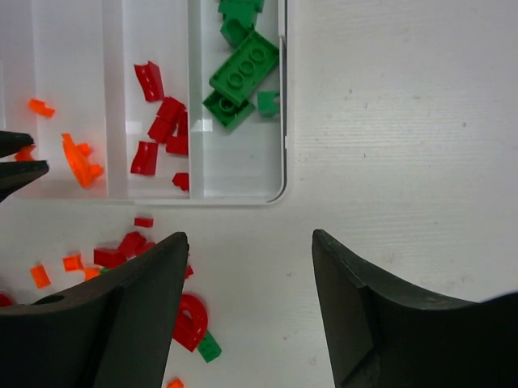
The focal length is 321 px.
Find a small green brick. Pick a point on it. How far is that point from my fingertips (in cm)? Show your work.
Where the fingertips would meet: at (249, 237), depth ≈ 14.9 cm
Small green brick: at (210, 347), depth ≈ 30.9 cm
Ahead = object depth - fingertip depth = 30.9 - 14.9 = 16.0 cm
Right of the fingertips ≈ -4.4 cm
Down from the fingertips ≈ 12.8 cm
Straight-line distance = sqrt(ahead^2 + right^2 + down^2) = sqrt(16.0^2 + (-4.4)^2 + 12.8^2) = 21.0 cm
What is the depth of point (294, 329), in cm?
30.6
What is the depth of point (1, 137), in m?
0.20
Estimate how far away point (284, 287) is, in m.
0.30
